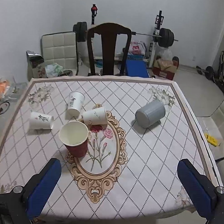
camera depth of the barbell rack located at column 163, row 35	173.0 centimeters
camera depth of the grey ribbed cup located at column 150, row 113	50.8 centimeters
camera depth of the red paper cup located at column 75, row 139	38.6 centimeters
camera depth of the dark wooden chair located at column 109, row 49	119.9 centimeters
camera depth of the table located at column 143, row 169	43.6 centimeters
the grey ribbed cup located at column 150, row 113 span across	8.0 centimeters
